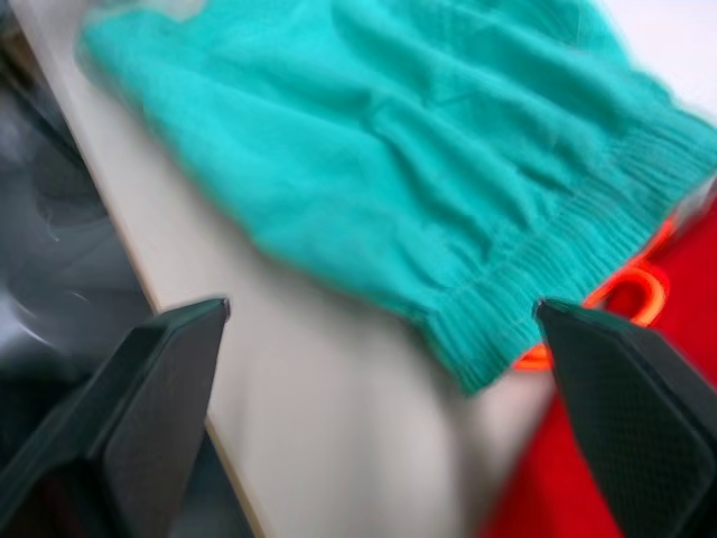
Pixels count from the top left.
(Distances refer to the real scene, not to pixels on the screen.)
Going straight from the spot at pixel (x=314, y=354) to the spot at pixel (x=429, y=126) covers 9.8 cm.
Going straight from the spot at pixel (x=439, y=432) to the spot at pixel (x=389, y=196) covers 8.3 cm.
Going straight from the spot at pixel (x=546, y=222) to the spot at pixel (x=305, y=385) covers 10.0 cm.
Of the spot at pixel (x=439, y=432) and the spot at pixel (x=219, y=21), the one farther from the camera is the spot at pixel (x=219, y=21).
Comparing the spot at pixel (x=546, y=222) with the spot at pixel (x=429, y=126), the object at greater depth is the spot at pixel (x=429, y=126).
Relative to the camera, the spot at pixel (x=314, y=354) sits at a depth of 16.5 cm.
